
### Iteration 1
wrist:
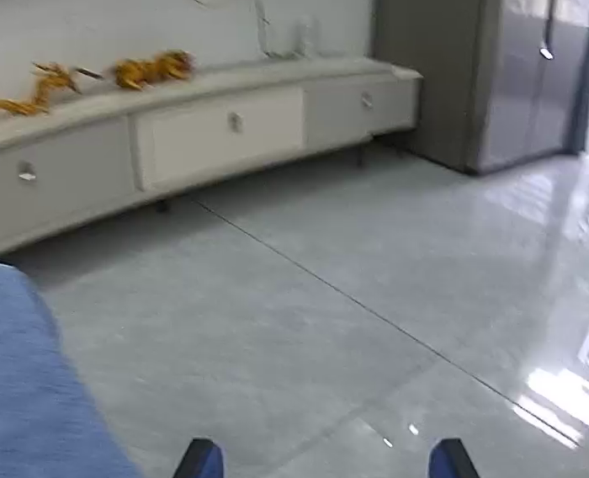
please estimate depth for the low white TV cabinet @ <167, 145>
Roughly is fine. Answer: 56 inches
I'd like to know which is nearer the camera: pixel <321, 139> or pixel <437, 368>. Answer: Pixel <437, 368>
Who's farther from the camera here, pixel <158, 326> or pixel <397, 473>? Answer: Pixel <158, 326>
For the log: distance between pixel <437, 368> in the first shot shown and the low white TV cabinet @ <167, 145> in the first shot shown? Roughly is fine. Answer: 37 inches
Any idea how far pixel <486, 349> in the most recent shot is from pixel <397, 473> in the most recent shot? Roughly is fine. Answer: 16 inches

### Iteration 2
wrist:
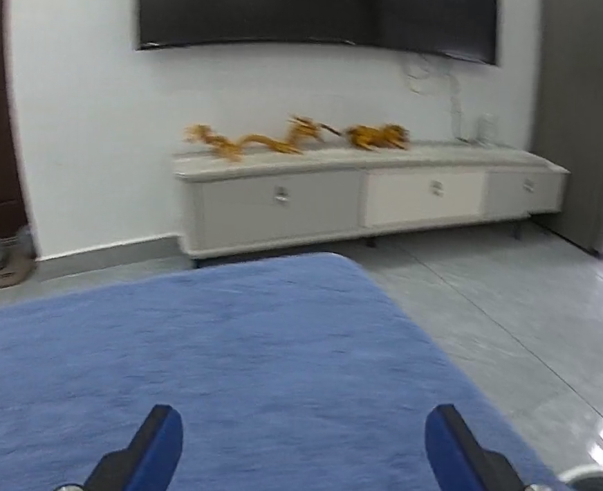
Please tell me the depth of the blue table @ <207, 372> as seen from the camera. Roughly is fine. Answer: 14 inches
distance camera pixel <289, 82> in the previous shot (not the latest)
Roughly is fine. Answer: 63 inches
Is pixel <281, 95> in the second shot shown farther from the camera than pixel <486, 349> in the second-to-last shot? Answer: Yes
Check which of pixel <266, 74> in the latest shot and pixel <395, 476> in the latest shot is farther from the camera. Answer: Pixel <266, 74> in the latest shot
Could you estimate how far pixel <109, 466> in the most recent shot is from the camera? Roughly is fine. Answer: 3 inches
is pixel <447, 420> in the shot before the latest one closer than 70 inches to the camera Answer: Yes
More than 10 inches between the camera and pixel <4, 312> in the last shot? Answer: Yes
